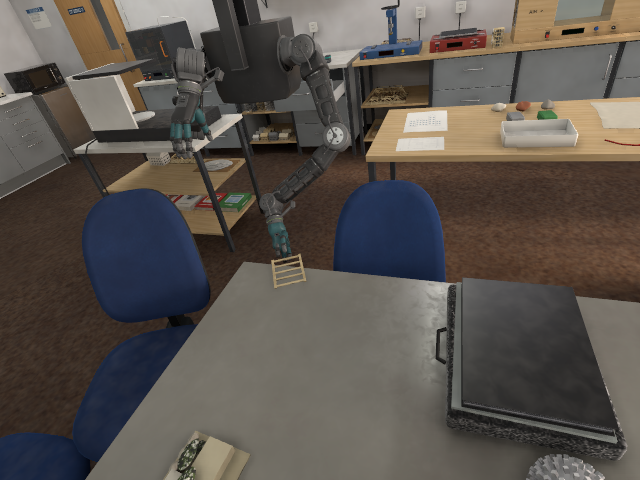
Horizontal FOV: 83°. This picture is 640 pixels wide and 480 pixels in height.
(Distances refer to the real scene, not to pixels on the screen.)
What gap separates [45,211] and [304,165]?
357.8cm

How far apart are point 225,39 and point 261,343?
3.479ft

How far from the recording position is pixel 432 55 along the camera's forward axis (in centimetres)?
286.6

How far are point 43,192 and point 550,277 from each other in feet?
16.201

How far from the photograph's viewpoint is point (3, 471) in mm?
1079

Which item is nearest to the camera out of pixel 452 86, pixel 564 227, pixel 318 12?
pixel 564 227

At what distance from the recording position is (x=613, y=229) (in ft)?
7.171

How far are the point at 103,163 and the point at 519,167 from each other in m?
4.707

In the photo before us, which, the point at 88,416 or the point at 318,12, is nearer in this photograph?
the point at 88,416

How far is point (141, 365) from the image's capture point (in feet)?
4.015

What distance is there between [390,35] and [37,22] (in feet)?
14.897

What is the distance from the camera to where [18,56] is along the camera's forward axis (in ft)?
15.271

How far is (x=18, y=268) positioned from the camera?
284.8 centimetres

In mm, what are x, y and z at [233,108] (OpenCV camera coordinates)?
(-894, -1360, 3727)

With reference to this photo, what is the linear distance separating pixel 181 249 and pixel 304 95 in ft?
7.311

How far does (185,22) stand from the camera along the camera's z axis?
3824 mm

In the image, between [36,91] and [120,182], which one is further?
[36,91]

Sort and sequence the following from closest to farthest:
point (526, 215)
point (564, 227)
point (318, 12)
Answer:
point (564, 227), point (526, 215), point (318, 12)

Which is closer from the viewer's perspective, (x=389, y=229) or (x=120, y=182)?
(x=389, y=229)

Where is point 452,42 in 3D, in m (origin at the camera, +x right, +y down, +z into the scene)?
(1.043, -1.555, 2.839)

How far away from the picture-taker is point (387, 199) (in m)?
1.260

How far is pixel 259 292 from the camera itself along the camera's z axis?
1.164 meters

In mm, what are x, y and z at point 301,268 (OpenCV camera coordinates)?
(-63, 97, 1223)
